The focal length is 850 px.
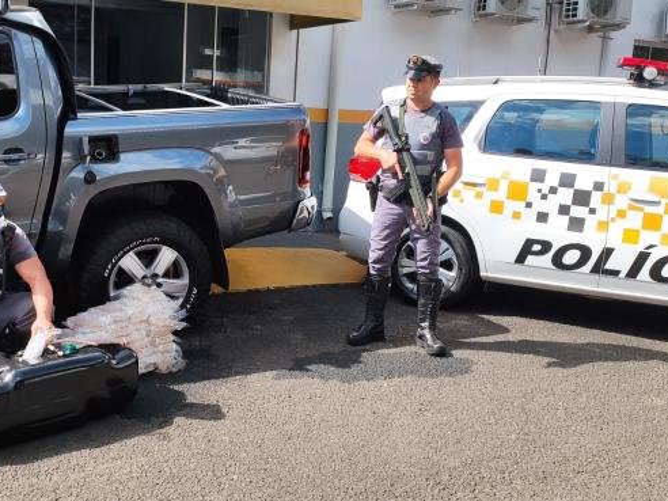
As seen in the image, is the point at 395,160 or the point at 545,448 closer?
the point at 545,448

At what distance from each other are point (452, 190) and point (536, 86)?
0.89m

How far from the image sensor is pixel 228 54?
959 centimetres

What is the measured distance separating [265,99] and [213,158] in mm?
885

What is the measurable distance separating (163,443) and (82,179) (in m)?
1.56

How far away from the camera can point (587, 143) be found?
5.66 meters

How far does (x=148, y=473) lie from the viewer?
3.34 m

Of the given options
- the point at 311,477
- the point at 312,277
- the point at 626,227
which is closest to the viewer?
the point at 311,477

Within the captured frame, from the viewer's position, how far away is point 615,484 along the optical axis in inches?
140

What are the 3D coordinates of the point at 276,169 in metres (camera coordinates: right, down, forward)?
(-0.35, -0.49, 5.10)

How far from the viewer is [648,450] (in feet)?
12.9

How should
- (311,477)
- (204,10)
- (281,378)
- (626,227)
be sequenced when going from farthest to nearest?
1. (204,10)
2. (626,227)
3. (281,378)
4. (311,477)

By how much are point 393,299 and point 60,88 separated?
288 cm

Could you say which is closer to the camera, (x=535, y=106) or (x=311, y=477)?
(x=311, y=477)

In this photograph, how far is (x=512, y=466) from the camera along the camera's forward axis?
3644 millimetres

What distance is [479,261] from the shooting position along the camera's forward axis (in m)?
5.86

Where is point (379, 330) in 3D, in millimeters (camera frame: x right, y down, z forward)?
(271, 485, 5214)

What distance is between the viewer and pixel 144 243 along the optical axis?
4702 millimetres

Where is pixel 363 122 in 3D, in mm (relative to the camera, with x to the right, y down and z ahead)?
(337, -1502, 10125)

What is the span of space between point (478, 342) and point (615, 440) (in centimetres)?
144

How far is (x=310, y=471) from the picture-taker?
346cm

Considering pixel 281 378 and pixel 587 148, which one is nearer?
pixel 281 378

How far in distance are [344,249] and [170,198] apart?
1.82 metres
